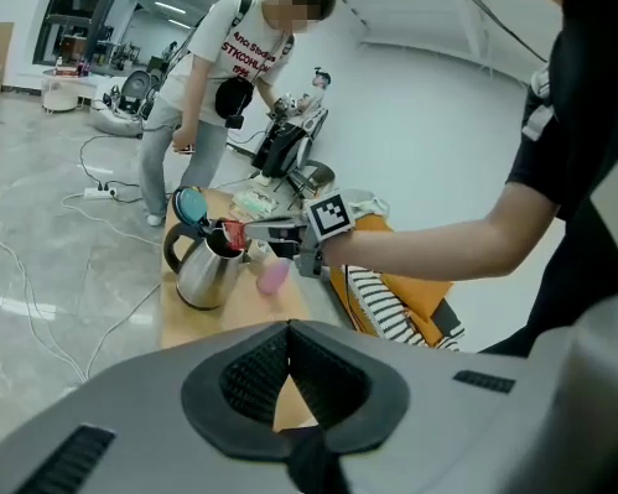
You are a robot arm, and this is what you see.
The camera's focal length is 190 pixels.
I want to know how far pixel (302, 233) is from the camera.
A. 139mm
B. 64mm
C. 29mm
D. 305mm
D

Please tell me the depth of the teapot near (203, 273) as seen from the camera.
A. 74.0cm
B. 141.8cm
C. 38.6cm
C

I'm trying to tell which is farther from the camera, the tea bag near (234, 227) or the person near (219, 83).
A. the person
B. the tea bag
A

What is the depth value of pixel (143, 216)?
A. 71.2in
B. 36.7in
B

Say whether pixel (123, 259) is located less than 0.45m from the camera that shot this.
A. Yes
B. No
B

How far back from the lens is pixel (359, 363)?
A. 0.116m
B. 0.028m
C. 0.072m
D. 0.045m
C

